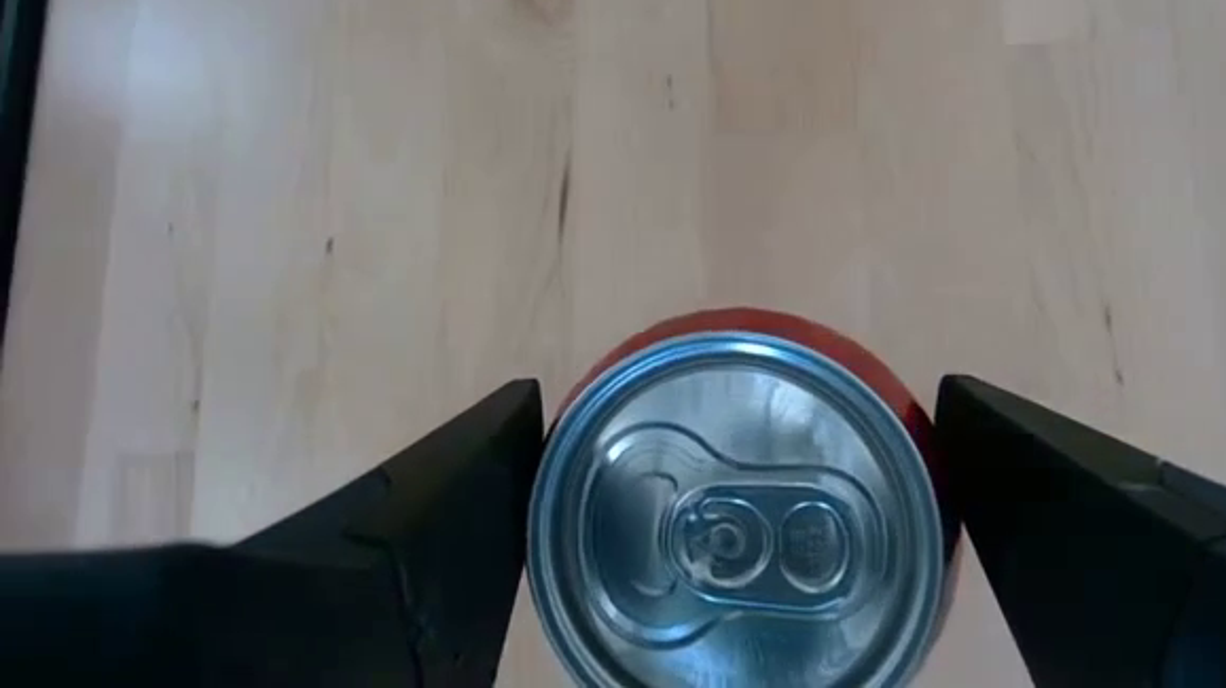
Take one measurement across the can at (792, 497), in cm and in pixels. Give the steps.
Actual size ≈ 5.2 cm
Endpoints: (532, 497), (936, 497)
Size in pixels = 936 - 532 = 404 px
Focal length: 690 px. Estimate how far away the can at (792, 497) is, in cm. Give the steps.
Distance from the camera = focal length * actual size / size in pixels = 690 * 5.2 / 404 = 8.9 cm
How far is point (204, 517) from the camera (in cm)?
22.1
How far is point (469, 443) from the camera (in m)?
0.082
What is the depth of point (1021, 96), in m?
0.190
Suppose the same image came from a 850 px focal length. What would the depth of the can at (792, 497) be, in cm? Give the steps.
Distance from the camera = focal length * actual size / size in pixels = 850 * 5.2 / 404 = 10.9 cm
